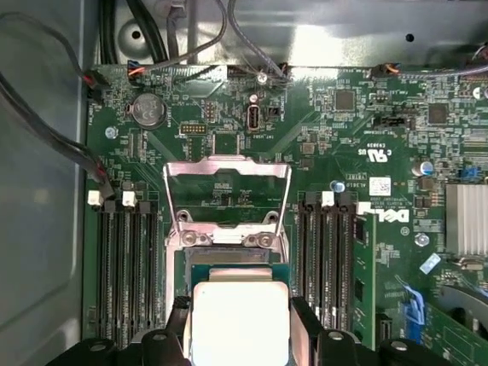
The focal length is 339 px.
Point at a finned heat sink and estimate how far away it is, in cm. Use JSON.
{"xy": [471, 218], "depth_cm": 19.6}
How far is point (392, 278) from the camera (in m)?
0.208
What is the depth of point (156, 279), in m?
0.209
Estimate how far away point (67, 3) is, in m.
0.192
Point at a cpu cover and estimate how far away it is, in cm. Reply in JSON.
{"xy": [226, 165], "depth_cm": 16.2}
